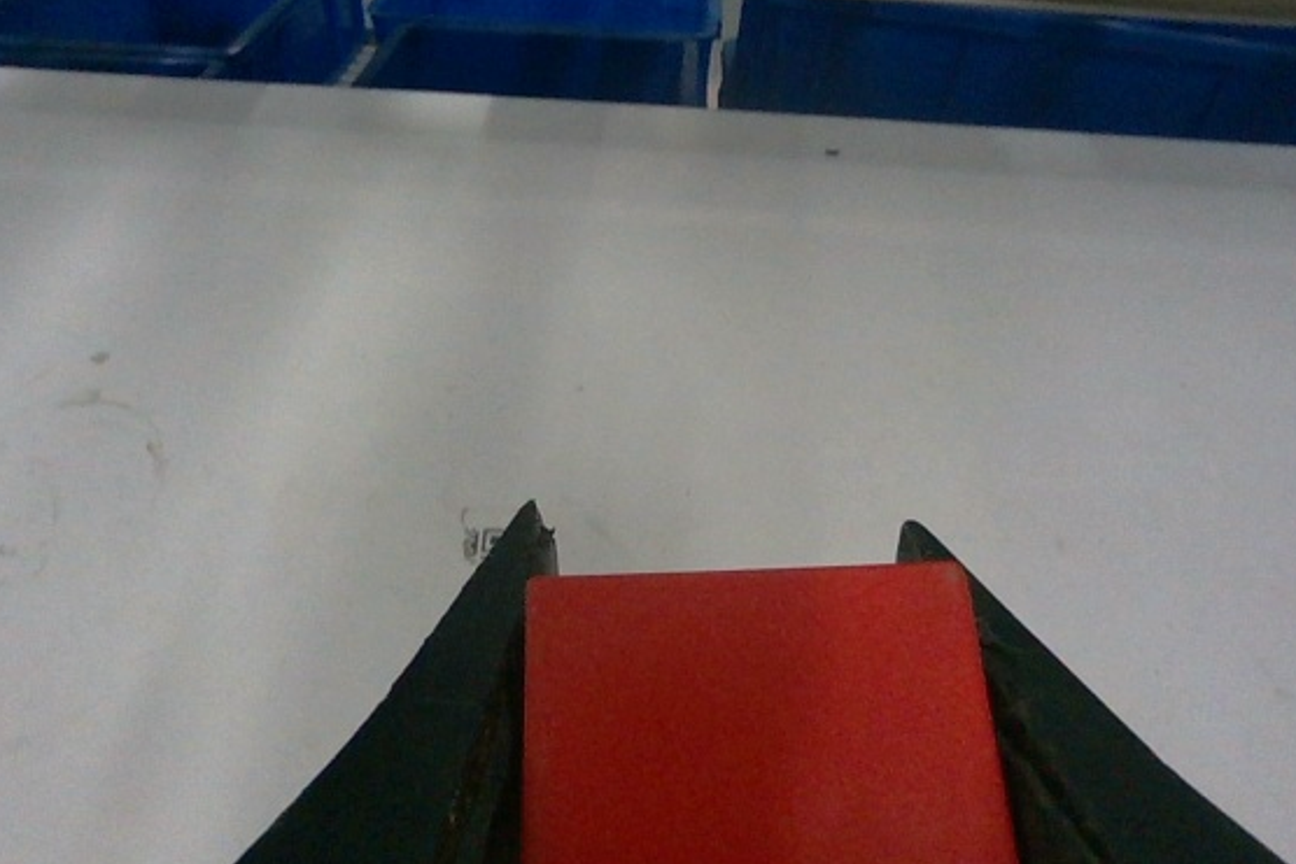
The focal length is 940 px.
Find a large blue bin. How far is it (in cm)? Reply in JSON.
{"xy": [810, 54], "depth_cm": 67.0}
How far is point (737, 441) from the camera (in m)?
0.312
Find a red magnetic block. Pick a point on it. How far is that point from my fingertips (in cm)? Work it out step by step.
Where the fingertips would meet: at (722, 548), depth ≈ 10.1 cm
Red magnetic block: at (742, 720), depth ≈ 6.8 cm
Forward = object depth − fingertip depth = 6.8 − 10.1 = -3.3 cm
Right of the fingertips ≈ -0.1 cm
Down from the fingertips ≈ 0.5 cm
Distance = √(forward² + right² + down²) = √((-3.3)² + (-0.1)² + 0.5²) = 3.3 cm
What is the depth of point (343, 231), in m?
0.377
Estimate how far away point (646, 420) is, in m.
0.317
